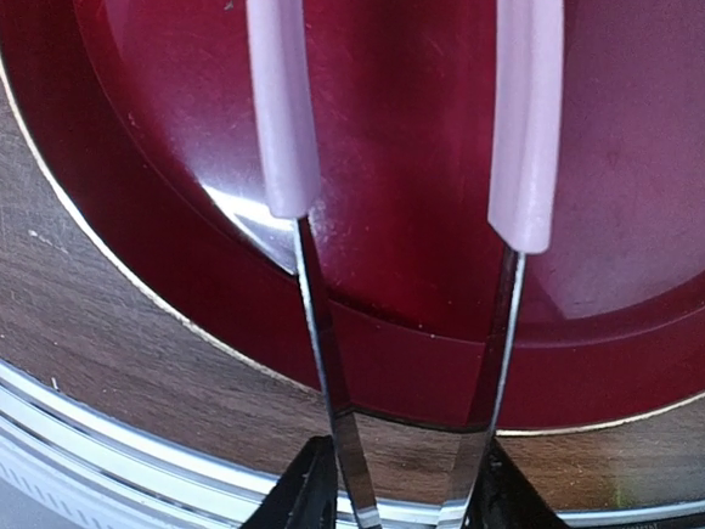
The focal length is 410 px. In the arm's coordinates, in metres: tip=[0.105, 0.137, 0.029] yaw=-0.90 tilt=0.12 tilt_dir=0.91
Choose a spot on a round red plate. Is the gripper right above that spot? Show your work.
Round red plate: pixel (649, 297)
Where the gripper would land: (403, 397)
Offset right in the picture ≈ 0.070 m
Offset up in the picture ≈ 0.031 m
Picture right, in the arm's axes = (cos(yaw), sin(yaw)) = (cos(-0.90), sin(-0.90)) = (0.622, -0.783)
Picture up, in the arm's axes = (-sin(yaw), cos(yaw)) = (0.783, 0.622)
Move = offset right * picture right + offset up * picture up = 0.070 * (0.622, -0.783) + 0.031 * (0.783, 0.622) = (0.068, -0.036) m
Target = tip + move = (0.105, 0.137) + (0.068, -0.036) = (0.173, 0.101) m
Distance to move = sqrt(0.068^2 + (-0.036)^2) = 0.077 m
Lined up (within 0.02 m)? 0.077 >= 0.02, so no
